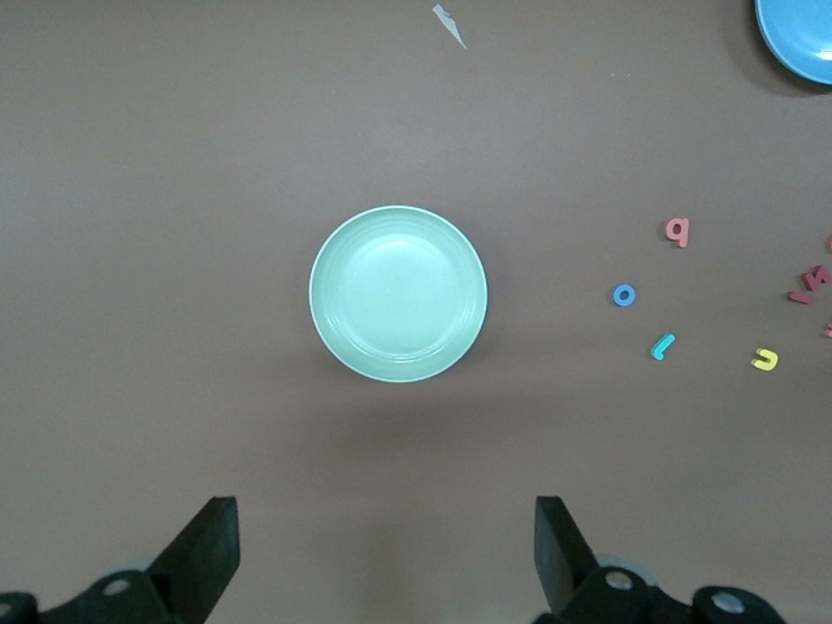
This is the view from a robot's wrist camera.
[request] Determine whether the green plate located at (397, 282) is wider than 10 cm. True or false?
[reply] true
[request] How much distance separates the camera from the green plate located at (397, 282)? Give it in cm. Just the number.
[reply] 57.7
